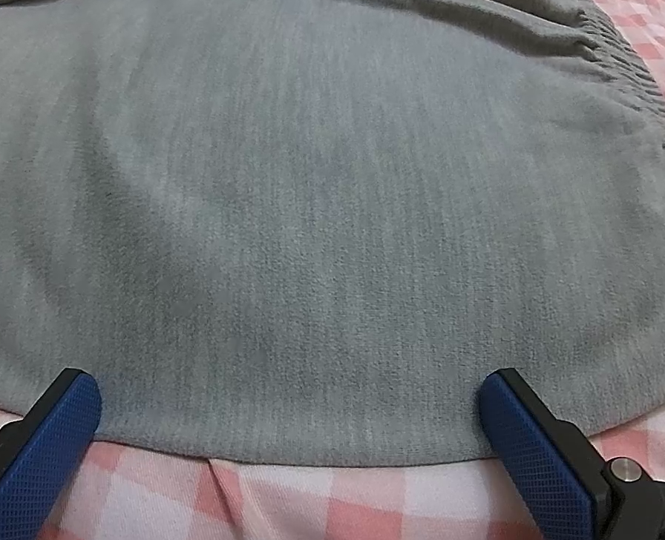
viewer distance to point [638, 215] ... 114 mm
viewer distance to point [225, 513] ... 84 mm
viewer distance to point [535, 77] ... 145 mm
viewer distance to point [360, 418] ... 95 mm
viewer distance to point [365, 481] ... 88 mm
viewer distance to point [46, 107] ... 114 mm
